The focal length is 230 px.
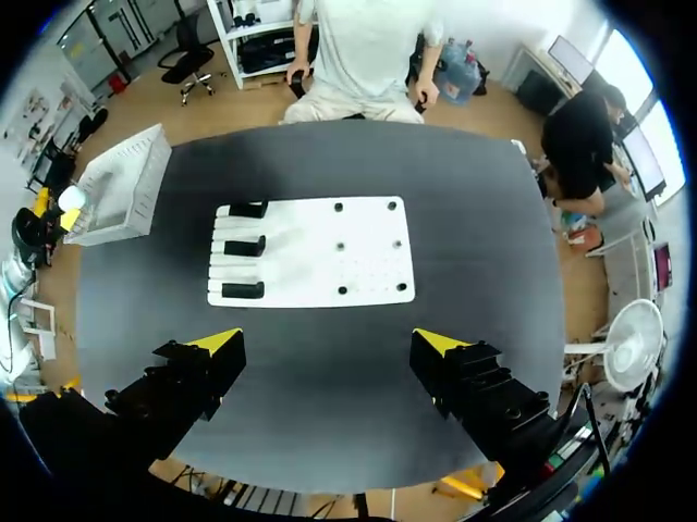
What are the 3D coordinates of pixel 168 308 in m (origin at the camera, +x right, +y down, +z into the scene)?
(-0.280, 0.092, 0.304)

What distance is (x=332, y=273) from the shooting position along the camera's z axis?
0.311 metres

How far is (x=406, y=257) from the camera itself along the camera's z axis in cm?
31.6

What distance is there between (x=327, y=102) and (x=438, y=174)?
59.9cm

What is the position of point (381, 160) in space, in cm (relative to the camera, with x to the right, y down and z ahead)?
(7.9, -16.1, 37.0)

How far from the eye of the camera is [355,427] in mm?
257

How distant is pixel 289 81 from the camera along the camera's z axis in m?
0.724

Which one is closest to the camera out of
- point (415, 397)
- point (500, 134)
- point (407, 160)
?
point (415, 397)

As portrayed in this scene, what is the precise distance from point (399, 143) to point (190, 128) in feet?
5.987

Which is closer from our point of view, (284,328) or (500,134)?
(284,328)

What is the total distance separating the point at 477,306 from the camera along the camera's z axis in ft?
0.986

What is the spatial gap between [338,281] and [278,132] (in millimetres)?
308

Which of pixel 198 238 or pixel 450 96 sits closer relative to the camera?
pixel 198 238

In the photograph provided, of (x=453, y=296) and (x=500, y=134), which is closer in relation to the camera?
(x=453, y=296)

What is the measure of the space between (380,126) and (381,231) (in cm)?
22.6

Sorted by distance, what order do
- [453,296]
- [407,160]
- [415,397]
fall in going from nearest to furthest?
1. [415,397]
2. [453,296]
3. [407,160]

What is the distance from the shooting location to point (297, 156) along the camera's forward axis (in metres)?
0.375

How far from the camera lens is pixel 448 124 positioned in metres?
1.333

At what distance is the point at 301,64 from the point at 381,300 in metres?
0.964

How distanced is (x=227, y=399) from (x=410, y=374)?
10.66 inches

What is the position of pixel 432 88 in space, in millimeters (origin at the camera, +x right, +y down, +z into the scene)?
(381, -648, 673)

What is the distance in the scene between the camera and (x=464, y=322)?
29.5 centimetres

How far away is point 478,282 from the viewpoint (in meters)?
0.310
